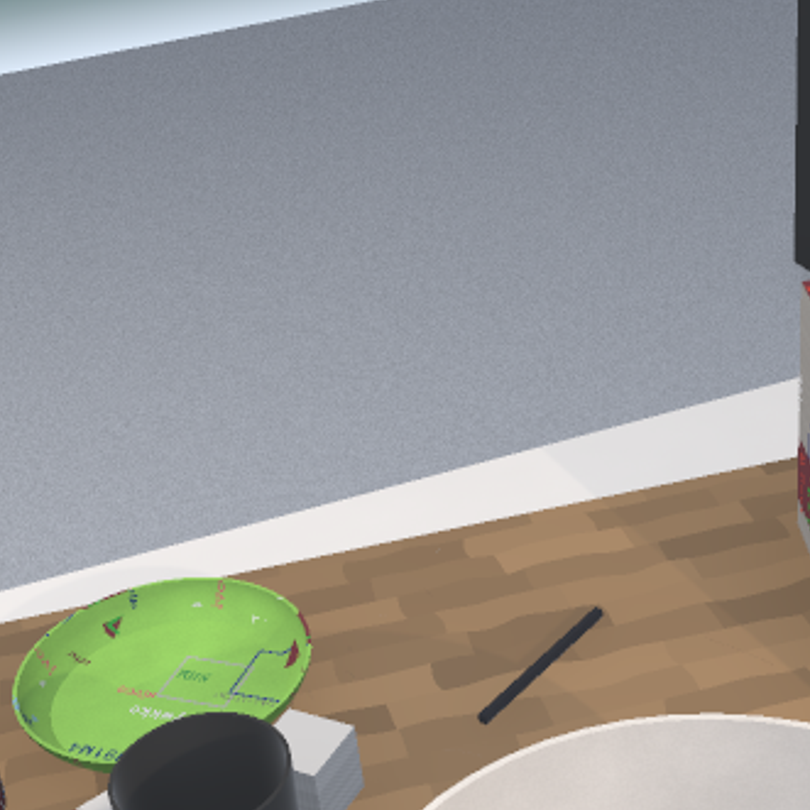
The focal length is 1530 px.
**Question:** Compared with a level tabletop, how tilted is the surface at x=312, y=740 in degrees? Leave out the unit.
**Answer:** 0

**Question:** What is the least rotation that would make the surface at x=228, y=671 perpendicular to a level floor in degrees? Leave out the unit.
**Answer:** 90

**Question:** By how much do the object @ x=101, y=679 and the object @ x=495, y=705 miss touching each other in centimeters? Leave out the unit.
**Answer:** 5.3

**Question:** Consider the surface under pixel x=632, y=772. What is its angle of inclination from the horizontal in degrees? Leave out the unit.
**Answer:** 88

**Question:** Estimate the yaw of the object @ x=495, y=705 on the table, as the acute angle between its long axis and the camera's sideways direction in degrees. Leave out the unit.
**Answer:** 51

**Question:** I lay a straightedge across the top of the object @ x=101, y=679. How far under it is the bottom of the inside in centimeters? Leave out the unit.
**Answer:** 1.1

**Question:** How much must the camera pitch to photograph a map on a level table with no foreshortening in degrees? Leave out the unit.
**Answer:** 63

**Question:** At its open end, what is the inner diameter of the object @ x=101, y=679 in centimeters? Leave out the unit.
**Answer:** 9.1

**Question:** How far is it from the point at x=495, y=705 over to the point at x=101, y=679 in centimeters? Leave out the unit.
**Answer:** 12.9

